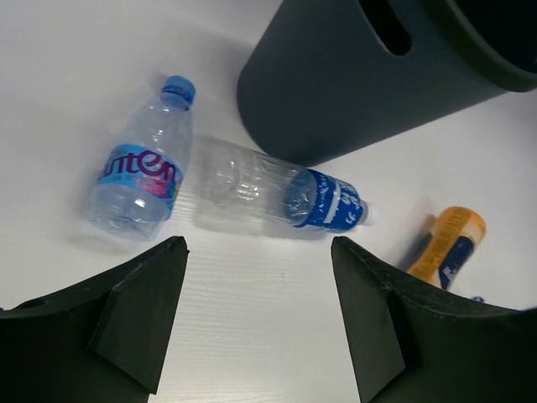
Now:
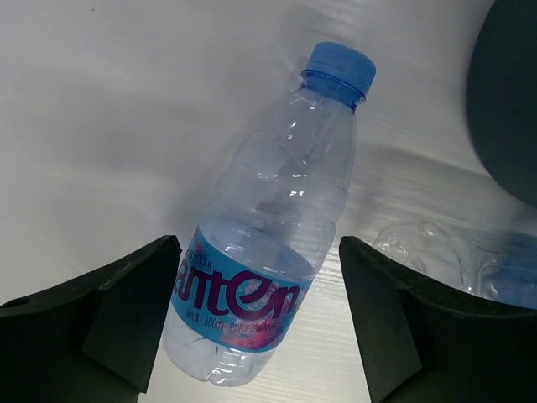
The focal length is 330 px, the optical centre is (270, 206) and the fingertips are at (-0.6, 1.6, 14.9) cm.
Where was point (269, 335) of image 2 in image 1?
[163, 191]
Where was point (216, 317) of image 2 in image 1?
[132, 174]
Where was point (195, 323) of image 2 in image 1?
[119, 180]
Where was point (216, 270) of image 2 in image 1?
[129, 152]
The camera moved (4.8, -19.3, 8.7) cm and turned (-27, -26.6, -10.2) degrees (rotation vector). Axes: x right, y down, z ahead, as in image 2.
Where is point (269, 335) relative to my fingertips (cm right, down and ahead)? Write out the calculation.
Same point in image 1: (163, 191)
Lens distortion: small
With the camera's turn undone = (163, 191) rotated by (27, 26.6, 10.2) degrees = (339, 13)
Disparity in y = 13 - 335 = -322 px
Pixels from centre = 13 - 206 = -193 px
Depth = (focal length * move down - pixels from centre * move ahead) / disparity = (330 * (-19.3) - (-193) * 8.7) / (-322) = (-6369 - (-1679.1)) / (-322) = -4689.9 / (-322) = 14.6 cm
Right of the camera = (x - centre x) * depth / focal length = (269 - 270) * 14.6 / 330 = 0.0 cm
Down from the camera = (y - centre y) * depth / focal length = (335 - 206) * 14.6 / 330 = 5.7 cm
Offset = (right, down, depth) - fingertips = (0.0, 5.7, 14.6) - (-0.6, 1.6, 14.9) = (0.6, 4.1, -0.3) cm
Between the fingers? no
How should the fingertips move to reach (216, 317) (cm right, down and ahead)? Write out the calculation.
Same point in image 1: (132, 174)
Lens distortion: small
With the camera's turn undone = (132, 174) rotated by (27, 26.6, 10.2) degrees = (309, -10)
Disparity in y = -10 - 317 = -327 px
Pixels from centre = -10 - 206 = -216 px
Depth = (focal length * move down - pixels from centre * move ahead) / disparity = (330 * (-19.3) - (-216) * 8.7) / (-327) = (-6369 - (-1879.2)) / (-327) = -4489.8 / (-327) = 13.7 cm
Right of the camera = (x - centre x) * depth / focal length = (216 - 270) * 13.7 / 330 = -2.2 cm
Down from the camera = (y - centre y) * depth / focal length = (317 - 206) * 13.7 / 330 = 4.6 cm
Offset = (right, down, depth) - fingertips = (-2.2, 4.6, 13.7) - (-0.6, 1.6, 14.9) = (-1.6, 3.0, -1.2) cm
Between the fingers? maybe
